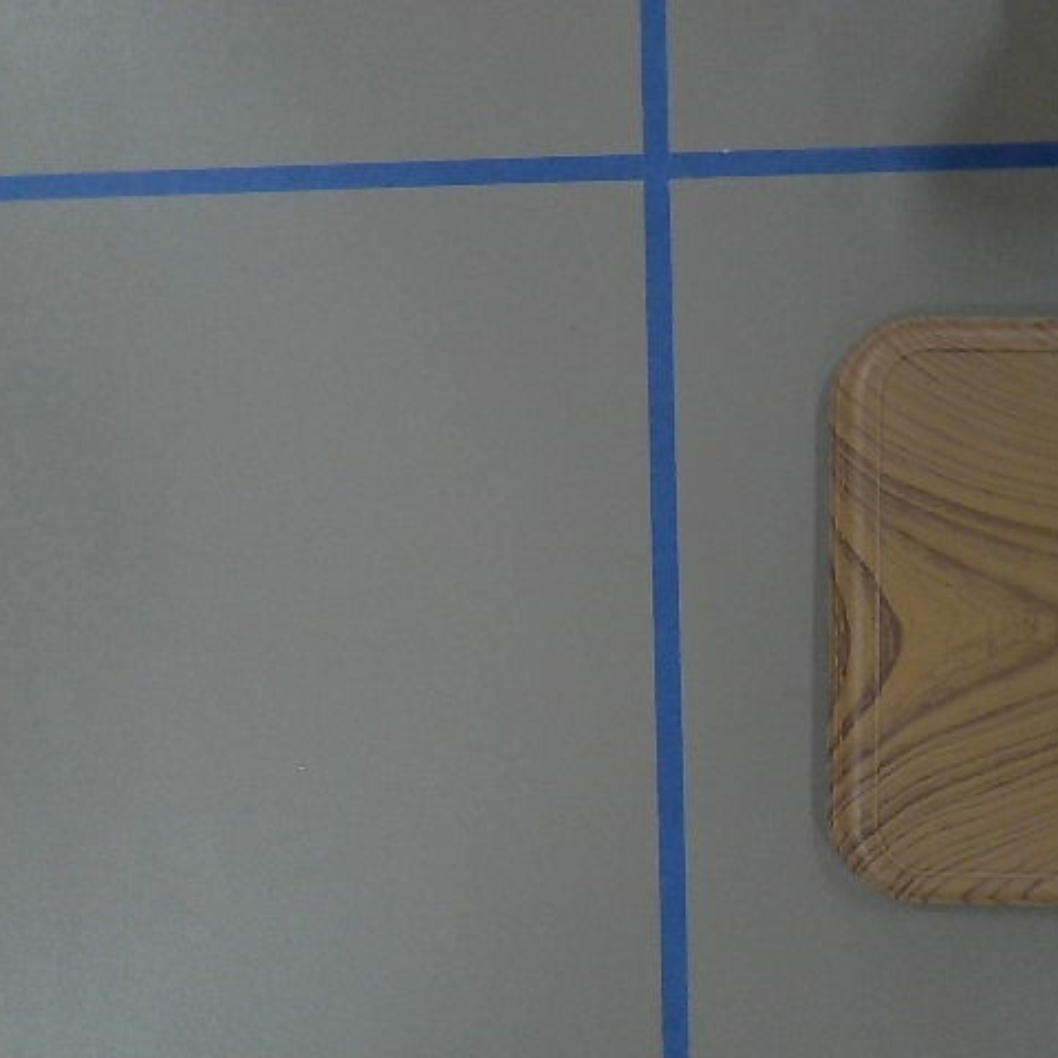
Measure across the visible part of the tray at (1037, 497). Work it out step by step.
Real size ≈ 21.4 cm
Edges: (1037, 320), (1037, 902)
Apparent size = 902 - 320 = 582 px
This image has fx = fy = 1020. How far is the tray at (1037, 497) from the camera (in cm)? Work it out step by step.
Depth = focal length × real size / apparent size = 1020 × 21.4 / 582 = 37.5 cm
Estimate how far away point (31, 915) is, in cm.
40.5
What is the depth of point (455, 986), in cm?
39.9
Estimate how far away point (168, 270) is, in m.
0.403
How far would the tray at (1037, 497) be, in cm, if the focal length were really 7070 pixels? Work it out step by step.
Depth = focal length × real size / apparent size = 7070 × 21.4 / 582 = 260.0 cm
